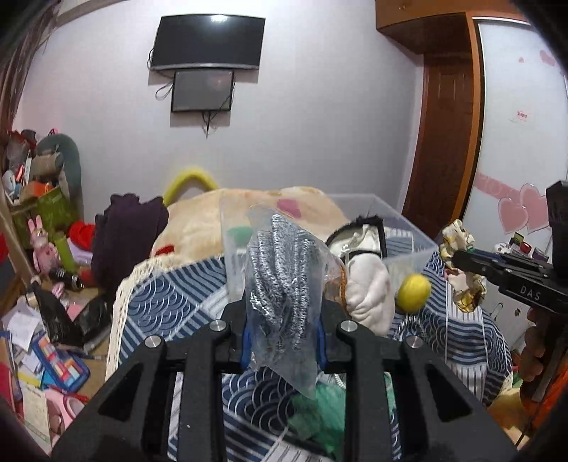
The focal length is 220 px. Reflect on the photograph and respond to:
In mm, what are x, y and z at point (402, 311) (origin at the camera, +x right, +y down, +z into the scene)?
(150, 103, 234)

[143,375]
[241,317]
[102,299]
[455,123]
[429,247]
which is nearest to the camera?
[143,375]

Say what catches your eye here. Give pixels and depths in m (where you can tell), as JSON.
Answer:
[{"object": "bagged grey knit", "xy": [284, 284]}, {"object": "clear plastic storage bin", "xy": [408, 227]}, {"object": "white pouch", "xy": [369, 287]}, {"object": "green cloth", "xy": [319, 415], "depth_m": 0.125}]

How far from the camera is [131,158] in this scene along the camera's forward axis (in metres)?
1.168

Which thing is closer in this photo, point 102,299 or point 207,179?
point 102,299

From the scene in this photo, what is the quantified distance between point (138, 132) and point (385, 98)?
81.61 inches

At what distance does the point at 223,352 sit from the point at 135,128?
1579 mm

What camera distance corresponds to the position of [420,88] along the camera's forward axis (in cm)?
163.5

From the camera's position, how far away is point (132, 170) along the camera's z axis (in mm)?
1206

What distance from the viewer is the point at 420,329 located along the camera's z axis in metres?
0.213

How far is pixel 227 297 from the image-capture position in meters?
0.239

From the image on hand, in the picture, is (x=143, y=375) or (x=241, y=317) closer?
(x=143, y=375)

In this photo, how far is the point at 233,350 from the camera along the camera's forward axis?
6.8 centimetres

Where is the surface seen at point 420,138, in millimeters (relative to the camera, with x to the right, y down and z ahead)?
(1432, -960, 1831)

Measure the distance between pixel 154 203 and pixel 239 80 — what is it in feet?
3.426

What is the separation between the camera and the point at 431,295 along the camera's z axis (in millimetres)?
255

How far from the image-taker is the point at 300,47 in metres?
1.201

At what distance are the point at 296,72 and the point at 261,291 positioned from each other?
1680 millimetres
